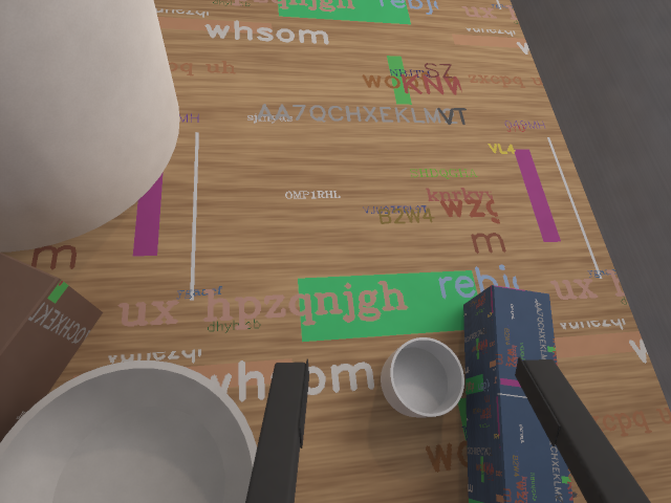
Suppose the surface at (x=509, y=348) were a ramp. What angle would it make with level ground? 0 deg
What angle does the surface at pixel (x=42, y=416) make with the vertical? 6 deg
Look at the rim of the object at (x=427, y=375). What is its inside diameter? 3.6 cm
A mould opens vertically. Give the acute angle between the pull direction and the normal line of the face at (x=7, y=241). 89 deg
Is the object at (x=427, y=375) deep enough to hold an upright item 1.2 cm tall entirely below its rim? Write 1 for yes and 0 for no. 1
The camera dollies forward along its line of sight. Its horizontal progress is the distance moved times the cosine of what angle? 64 deg
